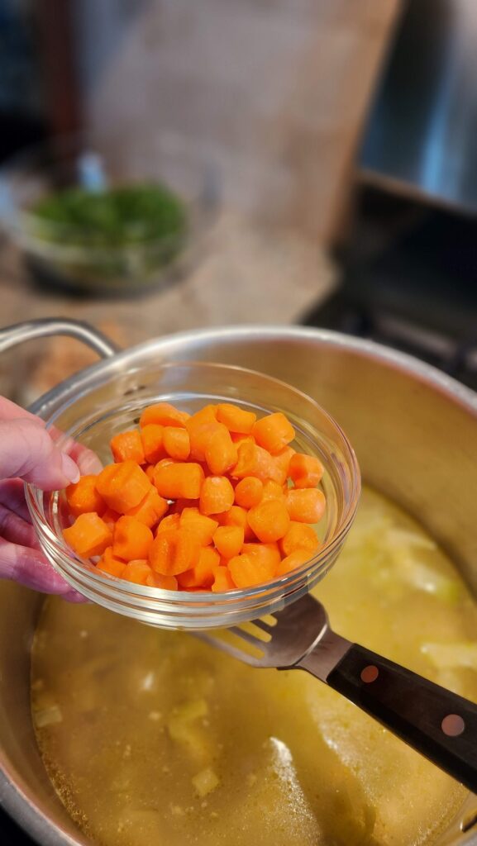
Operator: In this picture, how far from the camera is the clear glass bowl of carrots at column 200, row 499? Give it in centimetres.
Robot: 33.2 centimetres.
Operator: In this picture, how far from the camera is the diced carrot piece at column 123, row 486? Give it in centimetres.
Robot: 32.3 centimetres.
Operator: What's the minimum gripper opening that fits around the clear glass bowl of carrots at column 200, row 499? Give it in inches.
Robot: 4.7 inches.
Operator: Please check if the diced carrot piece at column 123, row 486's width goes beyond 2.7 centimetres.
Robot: No.
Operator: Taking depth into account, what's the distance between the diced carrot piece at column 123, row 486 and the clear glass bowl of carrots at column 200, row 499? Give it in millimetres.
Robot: 29 millimetres.
